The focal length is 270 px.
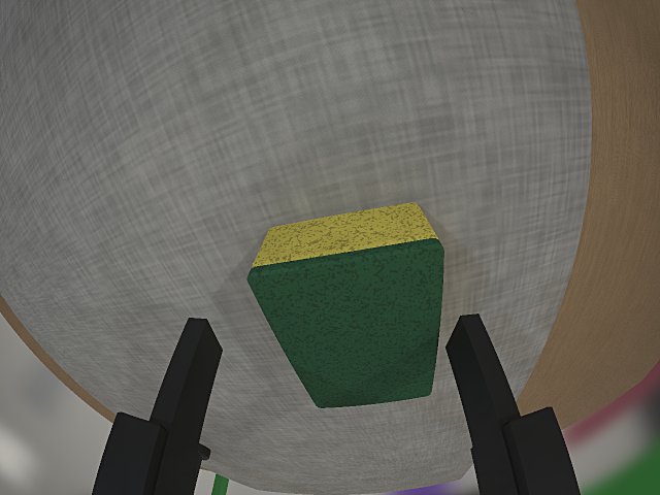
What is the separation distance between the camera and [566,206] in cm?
11.4

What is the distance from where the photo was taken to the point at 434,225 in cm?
12.5

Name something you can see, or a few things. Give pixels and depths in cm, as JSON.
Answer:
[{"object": "sponge", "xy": [355, 303], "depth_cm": 10.1}]

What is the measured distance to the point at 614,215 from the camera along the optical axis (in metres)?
0.729

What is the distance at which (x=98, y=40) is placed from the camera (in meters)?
0.074

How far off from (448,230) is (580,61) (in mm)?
119

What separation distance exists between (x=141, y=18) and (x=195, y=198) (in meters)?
0.096

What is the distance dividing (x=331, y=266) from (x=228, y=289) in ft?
0.282

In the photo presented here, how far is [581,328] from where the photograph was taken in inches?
43.79

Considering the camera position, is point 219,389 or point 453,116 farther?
point 219,389

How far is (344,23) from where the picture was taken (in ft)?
0.263

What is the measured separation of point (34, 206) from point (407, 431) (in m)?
0.435

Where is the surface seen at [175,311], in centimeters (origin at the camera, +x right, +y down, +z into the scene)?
(-10.7, 4.5, 16.6)

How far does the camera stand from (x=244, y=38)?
0.083m

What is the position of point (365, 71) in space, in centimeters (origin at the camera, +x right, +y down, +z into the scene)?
(1.4, -6.8, 9.1)

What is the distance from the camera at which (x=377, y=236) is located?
99 mm

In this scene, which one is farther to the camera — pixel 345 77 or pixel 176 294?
pixel 176 294

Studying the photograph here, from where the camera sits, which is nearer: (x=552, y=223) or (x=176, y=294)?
(x=552, y=223)
